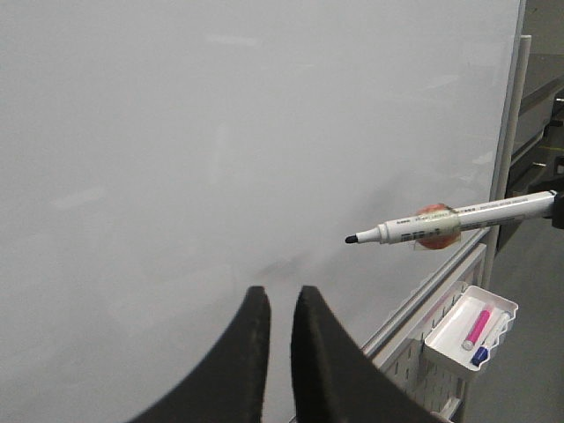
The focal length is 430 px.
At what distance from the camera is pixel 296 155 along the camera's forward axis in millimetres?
332

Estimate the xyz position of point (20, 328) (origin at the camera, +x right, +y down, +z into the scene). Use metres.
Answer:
(-0.128, 0.066, 0.215)

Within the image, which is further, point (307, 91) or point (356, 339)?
point (356, 339)

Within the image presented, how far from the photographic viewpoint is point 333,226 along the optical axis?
0.392m

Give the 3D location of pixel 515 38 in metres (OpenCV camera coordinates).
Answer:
(0.337, -0.224, 0.633)

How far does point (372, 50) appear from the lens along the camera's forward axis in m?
0.376

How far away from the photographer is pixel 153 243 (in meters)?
0.257

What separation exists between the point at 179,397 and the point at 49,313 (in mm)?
188

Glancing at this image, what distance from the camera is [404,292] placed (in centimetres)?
54.8

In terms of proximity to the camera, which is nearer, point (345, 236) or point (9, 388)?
point (9, 388)

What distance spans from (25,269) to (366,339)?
382mm

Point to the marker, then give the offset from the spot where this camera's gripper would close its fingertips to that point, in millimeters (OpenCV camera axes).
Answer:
(450, 228), offset (105, -11, 156)

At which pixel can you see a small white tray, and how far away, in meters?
[470,326], 0.696 meters

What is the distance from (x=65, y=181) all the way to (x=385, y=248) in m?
0.352

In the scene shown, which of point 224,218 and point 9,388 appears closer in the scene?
point 9,388

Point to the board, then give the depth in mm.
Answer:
[220,132], 274 mm

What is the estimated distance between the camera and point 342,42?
0.344 metres

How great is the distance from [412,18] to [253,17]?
0.207m

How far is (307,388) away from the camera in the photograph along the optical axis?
0.074m

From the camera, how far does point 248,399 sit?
6.7 cm
